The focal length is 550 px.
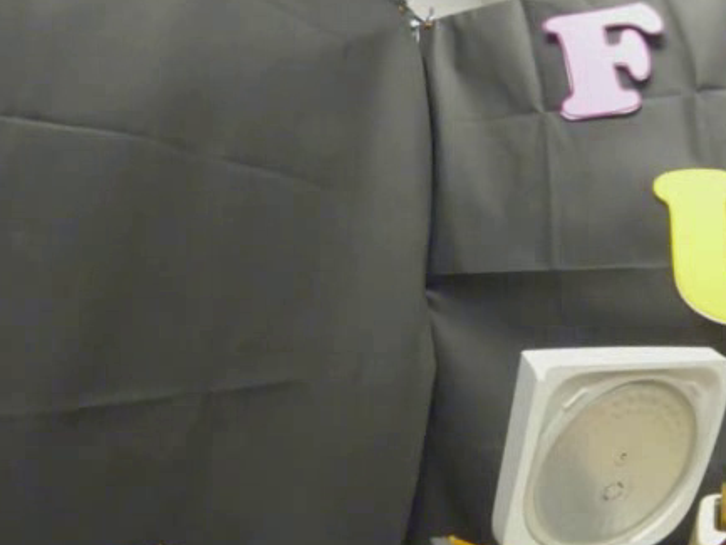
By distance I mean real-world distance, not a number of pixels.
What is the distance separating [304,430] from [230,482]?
0.183 metres

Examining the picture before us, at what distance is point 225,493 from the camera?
2.537ft

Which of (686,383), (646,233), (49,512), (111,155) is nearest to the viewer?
(686,383)

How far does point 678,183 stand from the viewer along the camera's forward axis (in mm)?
939

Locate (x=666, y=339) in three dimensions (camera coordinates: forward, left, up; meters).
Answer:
(0.903, -0.586, -0.130)

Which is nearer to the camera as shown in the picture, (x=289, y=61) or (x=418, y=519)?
(x=289, y=61)

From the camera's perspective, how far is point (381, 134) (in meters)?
1.209

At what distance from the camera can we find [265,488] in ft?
2.747

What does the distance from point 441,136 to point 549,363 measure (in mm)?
1034

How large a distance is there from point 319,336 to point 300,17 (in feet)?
2.536

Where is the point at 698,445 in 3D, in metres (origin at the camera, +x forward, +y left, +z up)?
(0.480, -0.379, -0.202)

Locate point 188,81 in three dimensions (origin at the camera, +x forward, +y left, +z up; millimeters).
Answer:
(800, 276, 364)

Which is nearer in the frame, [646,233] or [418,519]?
[646,233]

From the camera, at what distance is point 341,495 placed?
0.970 metres

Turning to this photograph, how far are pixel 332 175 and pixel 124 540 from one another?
0.834 meters

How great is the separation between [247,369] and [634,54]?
3.749 feet

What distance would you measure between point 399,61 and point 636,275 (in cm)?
85.0

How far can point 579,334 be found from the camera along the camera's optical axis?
1.022m

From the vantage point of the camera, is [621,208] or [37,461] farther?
[621,208]

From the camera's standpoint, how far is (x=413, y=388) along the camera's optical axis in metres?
1.175

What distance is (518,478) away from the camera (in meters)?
0.455

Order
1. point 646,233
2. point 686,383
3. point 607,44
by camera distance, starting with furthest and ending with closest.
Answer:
point 607,44 → point 646,233 → point 686,383

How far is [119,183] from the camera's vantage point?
2.262ft
